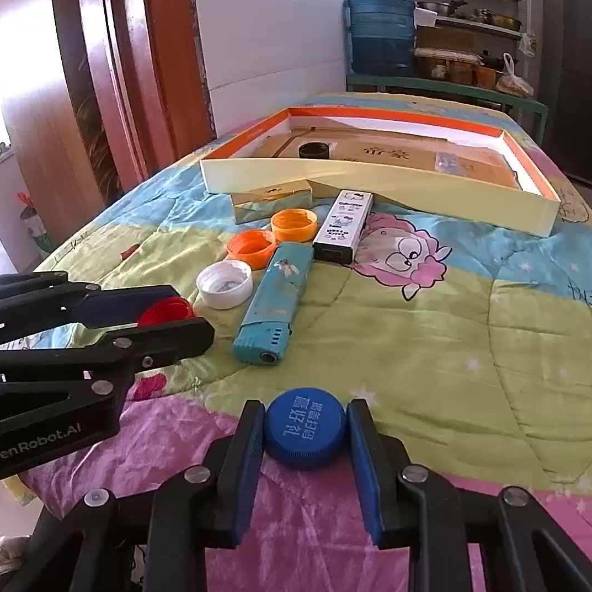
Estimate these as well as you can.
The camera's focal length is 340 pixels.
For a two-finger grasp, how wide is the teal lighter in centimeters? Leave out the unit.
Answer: 2.2
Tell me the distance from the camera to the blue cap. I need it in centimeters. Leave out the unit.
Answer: 10.8
